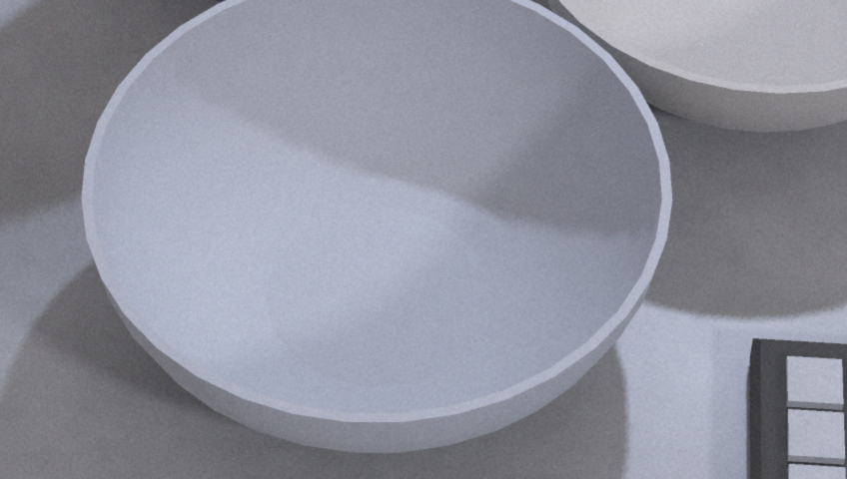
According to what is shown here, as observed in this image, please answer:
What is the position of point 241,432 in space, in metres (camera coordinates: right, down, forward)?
(-0.054, 0.057, 0.796)

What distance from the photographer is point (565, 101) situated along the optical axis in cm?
82.9

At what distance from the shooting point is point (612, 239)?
808 mm

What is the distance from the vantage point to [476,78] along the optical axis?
33.22 inches

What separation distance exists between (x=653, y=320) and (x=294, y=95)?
13.3cm

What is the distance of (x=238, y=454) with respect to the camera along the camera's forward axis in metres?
0.791

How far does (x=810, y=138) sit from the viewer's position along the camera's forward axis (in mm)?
869

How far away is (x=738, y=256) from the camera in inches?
33.00

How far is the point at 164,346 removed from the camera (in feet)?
2.436

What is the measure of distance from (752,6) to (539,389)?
213 millimetres

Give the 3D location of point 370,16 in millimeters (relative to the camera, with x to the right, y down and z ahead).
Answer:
(-17, -69, 841)

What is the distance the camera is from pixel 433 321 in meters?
0.817

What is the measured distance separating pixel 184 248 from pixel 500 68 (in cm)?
11.3

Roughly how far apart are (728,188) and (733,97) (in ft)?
0.174

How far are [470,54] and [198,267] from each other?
109 millimetres

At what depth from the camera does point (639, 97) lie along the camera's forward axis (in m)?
0.801

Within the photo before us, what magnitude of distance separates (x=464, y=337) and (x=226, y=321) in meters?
0.072

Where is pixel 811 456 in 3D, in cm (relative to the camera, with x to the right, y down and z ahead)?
(11.1, 6.2, 77.2)
